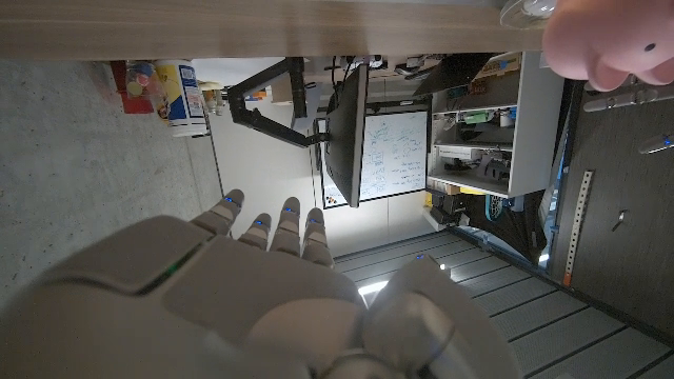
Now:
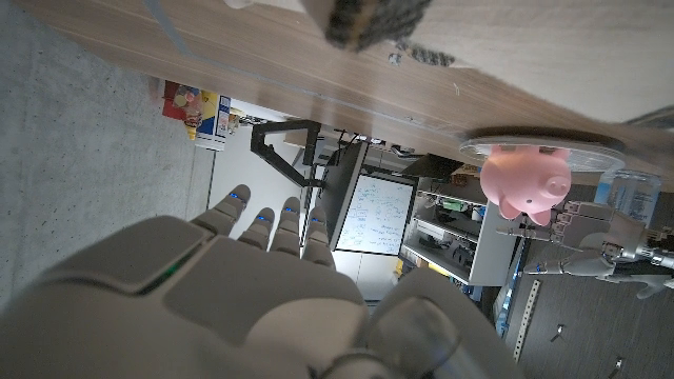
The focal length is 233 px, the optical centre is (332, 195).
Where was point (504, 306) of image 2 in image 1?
[551, 209]
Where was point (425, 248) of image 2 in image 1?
[453, 173]
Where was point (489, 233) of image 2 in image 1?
[524, 136]
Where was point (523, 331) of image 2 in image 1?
[577, 227]
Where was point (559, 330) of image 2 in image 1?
[621, 216]
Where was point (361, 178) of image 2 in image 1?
[369, 119]
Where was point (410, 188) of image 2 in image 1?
[424, 114]
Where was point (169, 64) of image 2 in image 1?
[60, 26]
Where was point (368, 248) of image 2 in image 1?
[392, 191]
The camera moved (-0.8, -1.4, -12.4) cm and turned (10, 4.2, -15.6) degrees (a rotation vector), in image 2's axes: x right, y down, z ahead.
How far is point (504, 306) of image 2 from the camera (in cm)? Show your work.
Same point in image 1: (551, 209)
Lens distortion: small, but non-square pixels can throw off triangulation
Depth ≈ 216.1 cm
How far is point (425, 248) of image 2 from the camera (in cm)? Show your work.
Same point in image 1: (453, 173)
Lens distortion: small
Corrected for the turn = (453, 173) rotated by (-10, -4.2, 15.6) degrees = (429, 244)
Disparity in x = 429 - 425 = 4 px, too small to triangulate
Depth ≈ 272.6 cm
